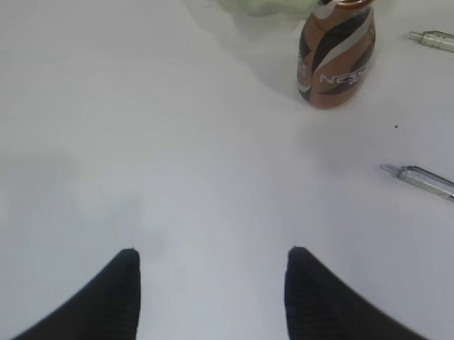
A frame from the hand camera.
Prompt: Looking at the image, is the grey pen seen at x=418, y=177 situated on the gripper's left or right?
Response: right

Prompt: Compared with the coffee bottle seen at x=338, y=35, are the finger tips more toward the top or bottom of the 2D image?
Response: bottom

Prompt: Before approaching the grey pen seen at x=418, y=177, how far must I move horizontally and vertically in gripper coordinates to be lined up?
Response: 17.7cm right, 4.7cm down

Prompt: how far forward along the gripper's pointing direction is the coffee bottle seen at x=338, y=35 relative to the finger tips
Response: around 18.1cm

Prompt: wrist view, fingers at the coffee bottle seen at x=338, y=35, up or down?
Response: up

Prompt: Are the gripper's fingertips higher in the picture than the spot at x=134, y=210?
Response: no

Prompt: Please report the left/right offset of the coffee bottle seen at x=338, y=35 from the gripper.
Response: 8.8cm right

